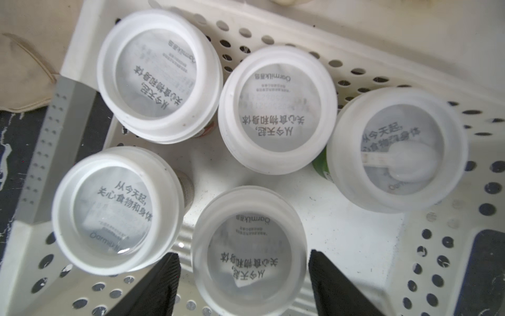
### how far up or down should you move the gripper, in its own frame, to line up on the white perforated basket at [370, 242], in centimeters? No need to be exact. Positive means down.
6

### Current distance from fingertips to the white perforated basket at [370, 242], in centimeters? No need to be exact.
15

